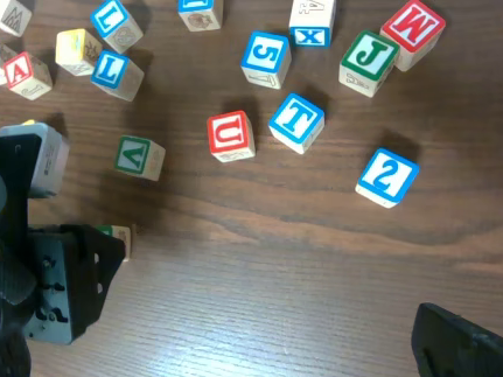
To close the sideways distance to the yellow block at [69, 40], should the arm shift left or right as seen by the wrist camera? Answer: left
Pushing the red-framed cube at [230, 130] in a straight line until it touches the yellow block at [69, 40]: which way does the red-framed cube at [230, 130] travel in the camera's view, left or right? Answer: left
